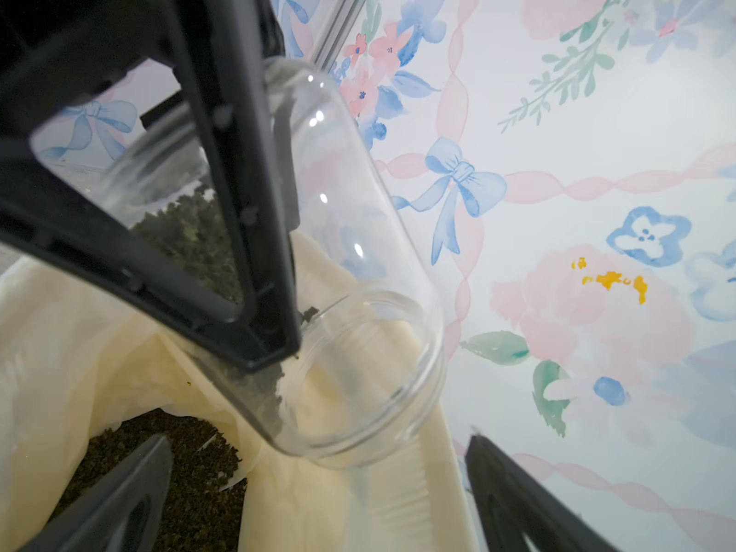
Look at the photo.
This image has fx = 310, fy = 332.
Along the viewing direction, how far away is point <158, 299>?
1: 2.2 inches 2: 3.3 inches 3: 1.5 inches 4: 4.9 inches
1: 2.2 inches
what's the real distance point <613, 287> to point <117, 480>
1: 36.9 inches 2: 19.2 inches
2: 19.2 inches
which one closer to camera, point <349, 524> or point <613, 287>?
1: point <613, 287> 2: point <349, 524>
2: point <349, 524>
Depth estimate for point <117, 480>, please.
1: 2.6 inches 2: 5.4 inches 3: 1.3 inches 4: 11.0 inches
1: 2.6 inches
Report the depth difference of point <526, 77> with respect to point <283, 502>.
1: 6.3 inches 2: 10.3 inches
1: 6.3 inches
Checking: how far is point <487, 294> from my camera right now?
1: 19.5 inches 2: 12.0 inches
1: 19.5 inches
